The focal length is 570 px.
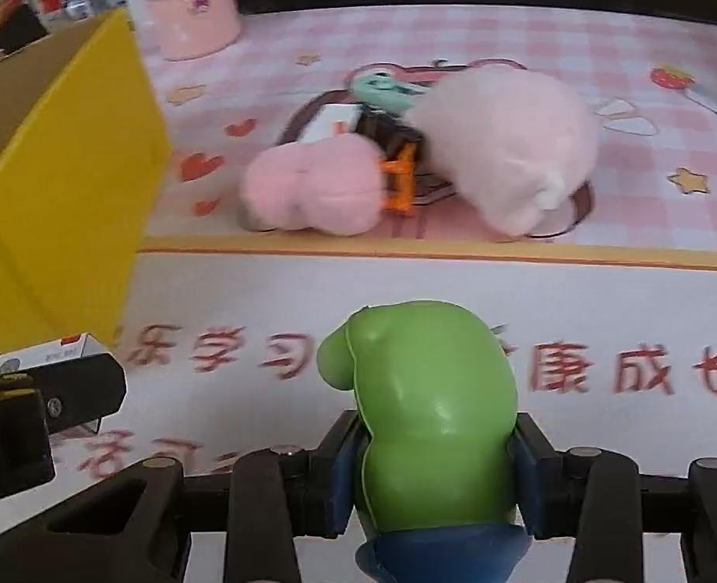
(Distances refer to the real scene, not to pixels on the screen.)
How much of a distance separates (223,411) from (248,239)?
113mm

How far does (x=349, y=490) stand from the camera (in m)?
0.111

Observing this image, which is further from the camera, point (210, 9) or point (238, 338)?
point (210, 9)

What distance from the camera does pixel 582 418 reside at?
0.223 meters

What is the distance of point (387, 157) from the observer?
1.020ft

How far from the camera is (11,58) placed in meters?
0.345

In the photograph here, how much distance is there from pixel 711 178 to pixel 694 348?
13.8cm

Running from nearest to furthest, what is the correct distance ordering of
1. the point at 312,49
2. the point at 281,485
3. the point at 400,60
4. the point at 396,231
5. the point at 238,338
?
the point at 281,485 < the point at 238,338 < the point at 396,231 < the point at 400,60 < the point at 312,49

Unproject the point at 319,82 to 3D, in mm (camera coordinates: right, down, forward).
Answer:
(-35, -169, 452)

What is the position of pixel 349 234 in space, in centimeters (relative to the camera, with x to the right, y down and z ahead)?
(-0.5, -3.0, 30.2)

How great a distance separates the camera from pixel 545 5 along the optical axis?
525mm

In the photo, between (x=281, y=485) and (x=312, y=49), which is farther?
(x=312, y=49)

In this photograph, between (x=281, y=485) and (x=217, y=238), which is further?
(x=217, y=238)

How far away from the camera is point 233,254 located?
326 millimetres

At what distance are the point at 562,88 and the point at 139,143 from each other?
26.2 centimetres

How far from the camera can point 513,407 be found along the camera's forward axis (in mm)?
124

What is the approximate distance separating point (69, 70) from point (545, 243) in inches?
10.64

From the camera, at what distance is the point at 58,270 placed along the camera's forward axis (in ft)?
0.803

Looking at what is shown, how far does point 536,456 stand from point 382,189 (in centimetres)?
20.3

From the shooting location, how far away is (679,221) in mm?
287

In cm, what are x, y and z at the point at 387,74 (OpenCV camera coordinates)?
(2.1, -17.4, 44.4)

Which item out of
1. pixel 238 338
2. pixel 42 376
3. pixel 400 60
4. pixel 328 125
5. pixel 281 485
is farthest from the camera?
pixel 400 60

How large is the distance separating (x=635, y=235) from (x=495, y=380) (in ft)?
0.678
